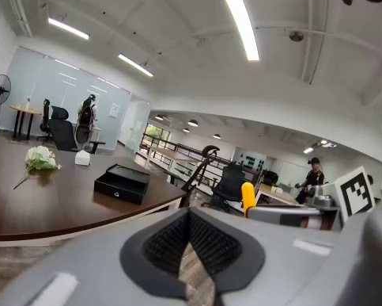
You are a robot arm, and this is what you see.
What's the distance to the box near (120, 184) from the camera position? Use feet. No need to be exact. Spell it out. -> Two feet.
Which of the spot at (79, 121) and the spot at (221, 50) is the camera farther from? -> The spot at (221, 50).
Estimate the distance from the camera to the spot at (112, 93). Use feet. No need to be exact. Spell it out. -> Eleven feet.
In this photo, does the spot at (237, 80) lie less than 4 feet from the point the shot was taken from? Reply YES or NO. -> NO.
Let me know the depth of the spot at (247, 143). Use feet. No need to be exact. Spell it out. -> Fourteen feet.
What's the range from the camera to the spot at (175, 104)? Use feet. No need to be exact. Spell it out. -> Thirteen feet.
Checking: how far is the box near (120, 184) from the spot at (112, 93)? Use feet. No need to be exact. Spell it out. -> Fourteen feet.
what's the real distance the spot at (79, 121) to the spot at (175, 104)
Use feet. No need to be exact. Spell it out. -> Ten feet.
